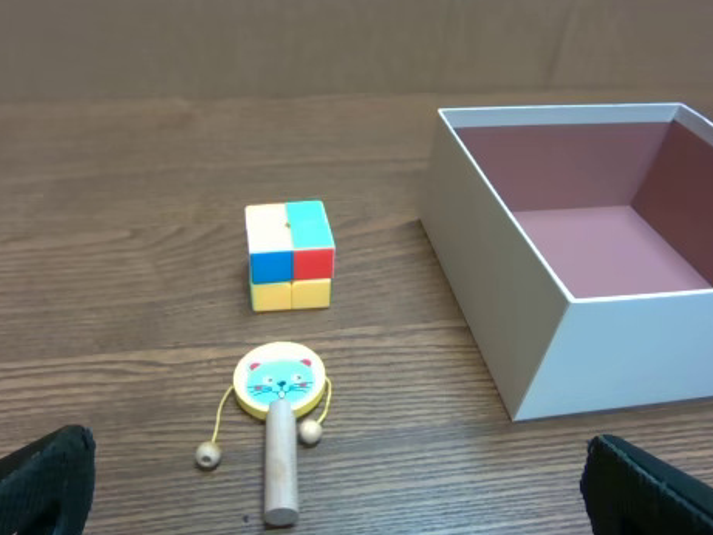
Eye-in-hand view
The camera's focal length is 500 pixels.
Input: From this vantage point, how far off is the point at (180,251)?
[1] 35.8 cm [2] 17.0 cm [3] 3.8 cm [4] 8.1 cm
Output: 1
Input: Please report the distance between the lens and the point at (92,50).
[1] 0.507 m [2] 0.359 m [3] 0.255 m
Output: 1
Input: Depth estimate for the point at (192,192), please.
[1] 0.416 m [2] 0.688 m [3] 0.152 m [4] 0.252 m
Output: 1
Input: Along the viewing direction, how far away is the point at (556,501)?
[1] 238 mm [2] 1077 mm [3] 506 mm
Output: 1
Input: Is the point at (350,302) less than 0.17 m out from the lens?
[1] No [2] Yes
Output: 1
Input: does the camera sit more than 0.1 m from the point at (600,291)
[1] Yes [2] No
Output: 1
